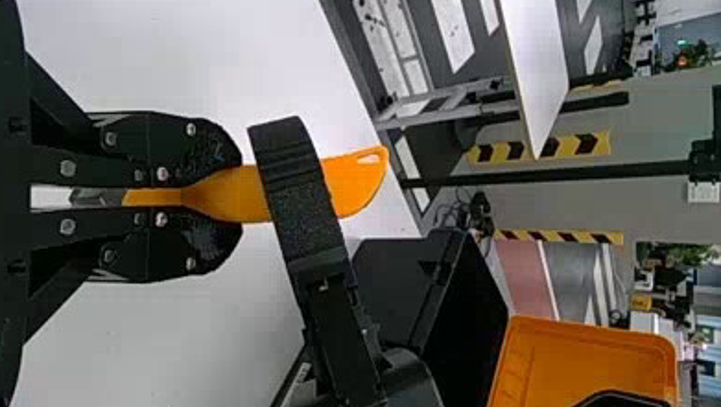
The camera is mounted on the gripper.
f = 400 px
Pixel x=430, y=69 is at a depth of 216.5 cm.
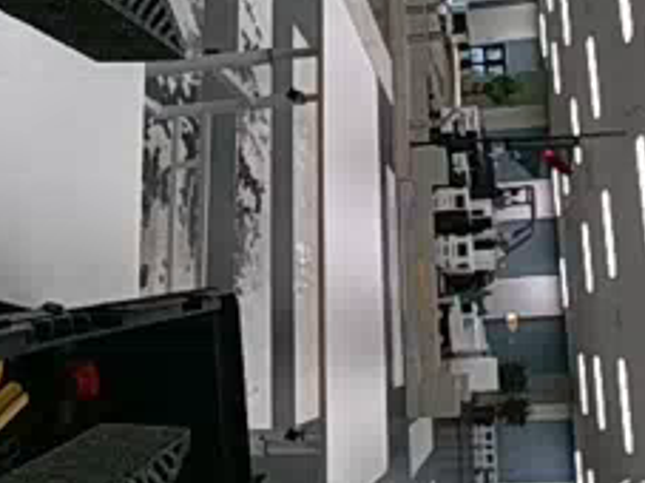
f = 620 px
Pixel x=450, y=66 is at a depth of 819.6 cm.
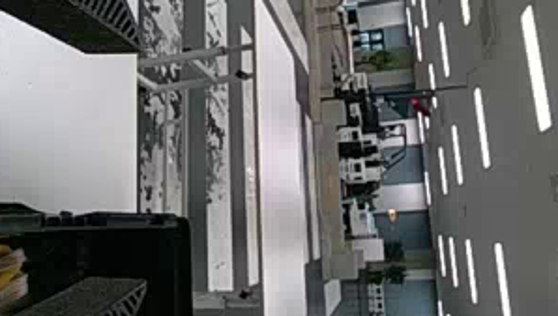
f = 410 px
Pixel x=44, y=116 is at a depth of 48.0 cm.
